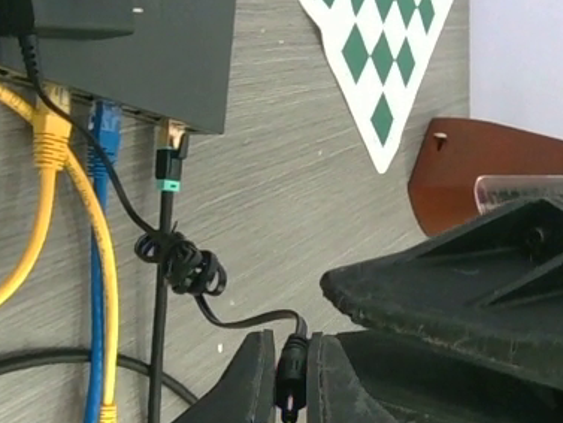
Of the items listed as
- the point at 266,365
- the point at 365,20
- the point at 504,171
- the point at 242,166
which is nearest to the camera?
the point at 266,365

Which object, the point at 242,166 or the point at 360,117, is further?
the point at 360,117

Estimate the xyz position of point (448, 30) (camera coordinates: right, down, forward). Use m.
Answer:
(0.183, -0.196, 0.716)

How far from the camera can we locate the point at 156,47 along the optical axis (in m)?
0.31

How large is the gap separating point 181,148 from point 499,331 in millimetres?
219

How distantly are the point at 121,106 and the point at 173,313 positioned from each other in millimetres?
123

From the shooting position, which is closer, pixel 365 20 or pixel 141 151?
pixel 141 151

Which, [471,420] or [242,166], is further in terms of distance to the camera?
[242,166]

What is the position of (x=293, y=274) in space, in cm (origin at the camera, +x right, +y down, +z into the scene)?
(0.9, 4.6, 47.1)

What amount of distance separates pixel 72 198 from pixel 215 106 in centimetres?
9.1

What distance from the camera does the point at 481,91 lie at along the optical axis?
2.665 feet

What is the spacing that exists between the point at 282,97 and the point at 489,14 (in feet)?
1.48

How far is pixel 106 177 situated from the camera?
1.001ft

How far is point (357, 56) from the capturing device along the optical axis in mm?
535

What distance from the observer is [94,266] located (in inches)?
12.20

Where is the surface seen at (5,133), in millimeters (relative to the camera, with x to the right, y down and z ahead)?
(-115, -32, 273)

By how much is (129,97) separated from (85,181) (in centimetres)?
4.2

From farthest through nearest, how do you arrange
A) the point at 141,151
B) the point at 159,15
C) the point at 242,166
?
the point at 242,166 → the point at 141,151 → the point at 159,15

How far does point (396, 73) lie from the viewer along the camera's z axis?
60.2 cm

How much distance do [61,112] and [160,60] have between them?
60 millimetres

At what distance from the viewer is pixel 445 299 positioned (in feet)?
0.51

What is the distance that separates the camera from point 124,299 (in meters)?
0.33

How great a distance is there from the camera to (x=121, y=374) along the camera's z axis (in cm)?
33.3
